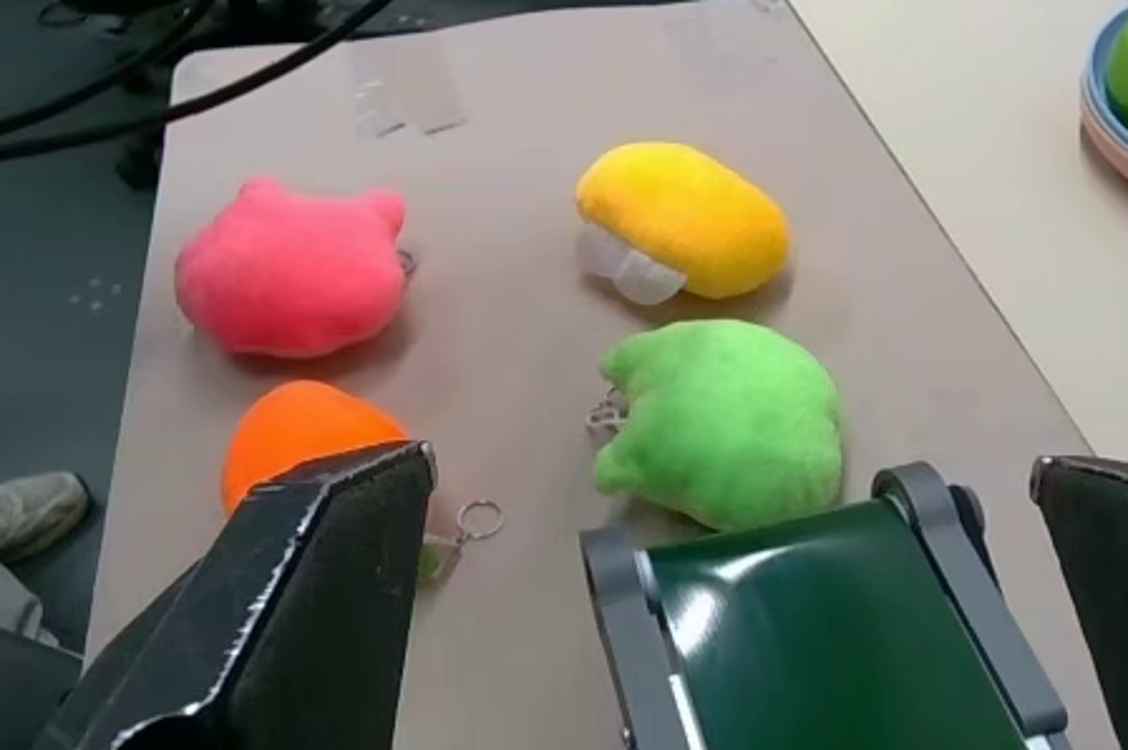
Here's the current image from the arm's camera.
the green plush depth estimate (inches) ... 14
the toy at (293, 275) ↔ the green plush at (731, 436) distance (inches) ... 8
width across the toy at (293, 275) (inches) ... 4
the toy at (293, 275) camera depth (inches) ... 16
